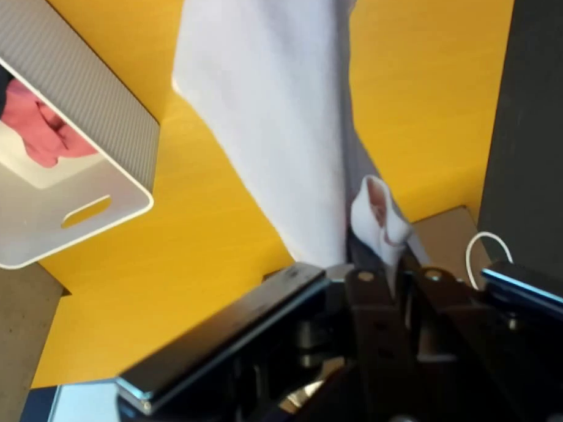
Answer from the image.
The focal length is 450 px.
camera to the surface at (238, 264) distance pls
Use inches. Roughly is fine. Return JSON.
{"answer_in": 38}

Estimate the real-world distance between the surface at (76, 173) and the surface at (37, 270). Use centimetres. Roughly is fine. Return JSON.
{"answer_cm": 31}

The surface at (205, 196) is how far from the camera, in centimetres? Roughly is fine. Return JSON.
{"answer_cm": 82}

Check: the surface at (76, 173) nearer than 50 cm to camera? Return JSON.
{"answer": false}

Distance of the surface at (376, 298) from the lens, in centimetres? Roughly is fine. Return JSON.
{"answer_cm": 11}

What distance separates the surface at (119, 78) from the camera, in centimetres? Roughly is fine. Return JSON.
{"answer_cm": 64}

